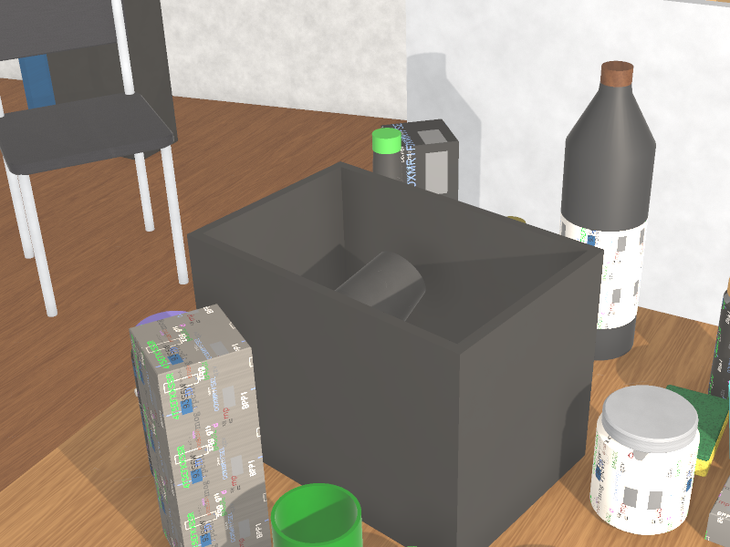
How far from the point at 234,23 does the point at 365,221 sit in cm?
331.4

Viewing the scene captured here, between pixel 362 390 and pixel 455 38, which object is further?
pixel 455 38

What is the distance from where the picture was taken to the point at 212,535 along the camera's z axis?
2.773 feet

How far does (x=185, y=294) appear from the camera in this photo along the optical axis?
301.4 cm

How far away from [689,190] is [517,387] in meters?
0.640

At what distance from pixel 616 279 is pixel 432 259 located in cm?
20.3

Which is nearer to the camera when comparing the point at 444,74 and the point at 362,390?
the point at 362,390

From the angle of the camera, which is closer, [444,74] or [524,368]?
[524,368]

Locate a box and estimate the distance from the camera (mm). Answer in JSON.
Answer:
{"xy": [203, 429], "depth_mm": 794}

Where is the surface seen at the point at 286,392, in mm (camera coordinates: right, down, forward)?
(-69, 104, 920)

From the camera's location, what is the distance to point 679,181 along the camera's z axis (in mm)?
1368

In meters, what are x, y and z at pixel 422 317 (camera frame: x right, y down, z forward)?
(0.057, 0.044, 1.050)

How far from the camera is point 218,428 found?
0.801 meters

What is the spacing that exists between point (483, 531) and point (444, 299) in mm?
240

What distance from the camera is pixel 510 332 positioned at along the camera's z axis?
2.618 ft

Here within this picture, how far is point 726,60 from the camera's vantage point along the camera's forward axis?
4.157ft

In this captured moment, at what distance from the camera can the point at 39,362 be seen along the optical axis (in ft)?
8.967

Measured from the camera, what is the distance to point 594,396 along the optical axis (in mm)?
1067

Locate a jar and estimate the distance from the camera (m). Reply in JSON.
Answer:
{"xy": [644, 459], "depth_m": 0.849}
